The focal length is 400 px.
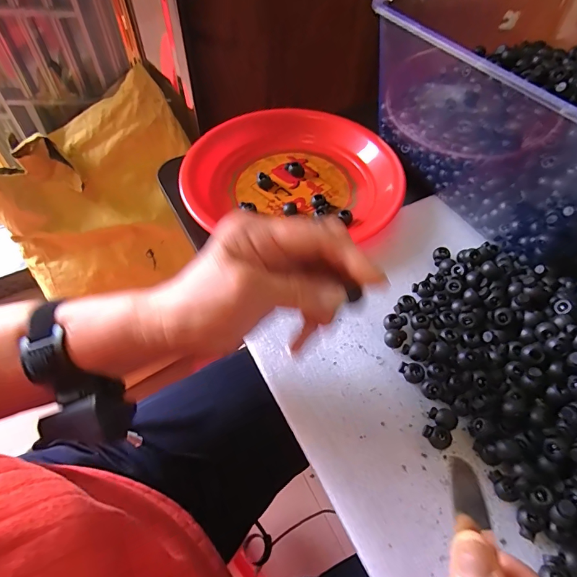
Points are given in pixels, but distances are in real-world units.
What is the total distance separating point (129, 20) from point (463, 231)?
1049 millimetres

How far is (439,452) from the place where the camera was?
27.9 cm

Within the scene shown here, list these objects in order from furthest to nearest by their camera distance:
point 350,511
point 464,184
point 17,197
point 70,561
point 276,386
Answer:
1. point 17,197
2. point 464,184
3. point 276,386
4. point 350,511
5. point 70,561

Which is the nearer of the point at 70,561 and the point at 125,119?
the point at 70,561

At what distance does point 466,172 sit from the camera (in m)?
0.378

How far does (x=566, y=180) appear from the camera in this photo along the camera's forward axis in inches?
13.49

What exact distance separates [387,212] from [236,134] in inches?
8.05

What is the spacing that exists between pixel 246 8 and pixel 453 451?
0.798 metres

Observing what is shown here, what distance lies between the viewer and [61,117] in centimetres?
81.4

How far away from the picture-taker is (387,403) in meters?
0.300

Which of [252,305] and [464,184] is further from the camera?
[464,184]

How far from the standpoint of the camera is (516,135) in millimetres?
365

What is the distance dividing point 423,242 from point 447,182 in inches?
2.84

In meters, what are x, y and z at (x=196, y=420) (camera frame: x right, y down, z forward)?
(-0.100, 0.144, 0.431)

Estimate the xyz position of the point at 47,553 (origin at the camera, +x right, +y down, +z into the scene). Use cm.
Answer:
(-11.2, 12.4, 18.6)

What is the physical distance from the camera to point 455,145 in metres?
0.374

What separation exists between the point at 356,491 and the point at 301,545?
548mm

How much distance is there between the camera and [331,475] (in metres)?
0.269

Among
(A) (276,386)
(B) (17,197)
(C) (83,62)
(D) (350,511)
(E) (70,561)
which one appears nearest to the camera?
(E) (70,561)

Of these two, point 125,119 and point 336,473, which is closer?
point 336,473

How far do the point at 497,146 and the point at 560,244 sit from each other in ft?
0.346

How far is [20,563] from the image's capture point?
176 millimetres

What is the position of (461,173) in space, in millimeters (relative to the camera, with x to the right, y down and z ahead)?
(168, -111, 384)
